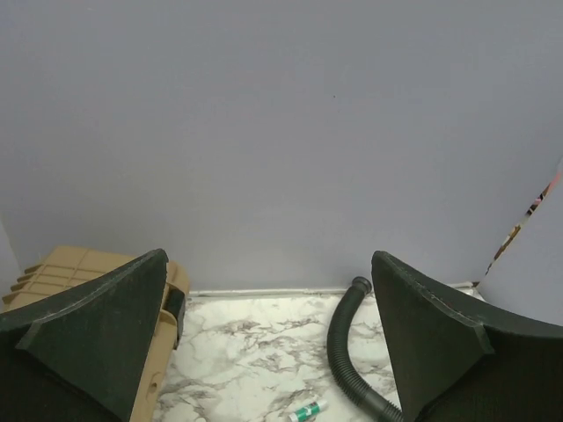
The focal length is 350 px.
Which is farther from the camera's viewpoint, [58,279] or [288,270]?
[288,270]

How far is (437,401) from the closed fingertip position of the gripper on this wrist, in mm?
83

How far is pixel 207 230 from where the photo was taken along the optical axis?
0.728m

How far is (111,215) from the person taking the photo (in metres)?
0.658

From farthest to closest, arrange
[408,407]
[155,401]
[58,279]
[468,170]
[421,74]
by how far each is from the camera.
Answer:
[468,170]
[421,74]
[58,279]
[155,401]
[408,407]

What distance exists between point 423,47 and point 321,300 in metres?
0.605

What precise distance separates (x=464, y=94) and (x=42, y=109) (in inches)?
28.50

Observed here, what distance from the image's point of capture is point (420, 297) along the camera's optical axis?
0.317ft

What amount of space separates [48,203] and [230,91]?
386mm

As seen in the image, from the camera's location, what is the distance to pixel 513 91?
2.188 feet

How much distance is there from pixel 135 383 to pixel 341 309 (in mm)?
744

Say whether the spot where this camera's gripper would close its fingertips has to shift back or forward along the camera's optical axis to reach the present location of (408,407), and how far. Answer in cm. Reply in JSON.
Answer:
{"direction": "back", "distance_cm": 4.2}

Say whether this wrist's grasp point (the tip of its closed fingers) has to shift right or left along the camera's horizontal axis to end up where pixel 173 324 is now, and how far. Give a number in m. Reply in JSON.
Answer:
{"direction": "left", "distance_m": 0.168}

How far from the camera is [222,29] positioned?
0.501 meters

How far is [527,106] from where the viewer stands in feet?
2.285

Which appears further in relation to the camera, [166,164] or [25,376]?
[166,164]

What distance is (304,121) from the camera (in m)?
0.618

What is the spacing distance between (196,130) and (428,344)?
562 mm

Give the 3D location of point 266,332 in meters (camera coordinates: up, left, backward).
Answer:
(-0.265, 0.041, -0.776)

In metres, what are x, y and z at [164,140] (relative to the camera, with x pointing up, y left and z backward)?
(0.128, 0.206, -0.588)

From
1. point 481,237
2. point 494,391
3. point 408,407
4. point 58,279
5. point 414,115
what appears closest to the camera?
point 494,391

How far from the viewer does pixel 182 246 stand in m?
0.740

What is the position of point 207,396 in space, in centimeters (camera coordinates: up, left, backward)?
(-34.0, 14.5, -64.3)

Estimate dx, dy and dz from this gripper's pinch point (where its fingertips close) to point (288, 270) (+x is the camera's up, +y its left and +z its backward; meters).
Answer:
(-0.117, -0.016, -0.704)

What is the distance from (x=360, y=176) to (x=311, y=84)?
22.7cm

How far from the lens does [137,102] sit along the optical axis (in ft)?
1.776

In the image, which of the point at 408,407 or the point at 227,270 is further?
the point at 227,270
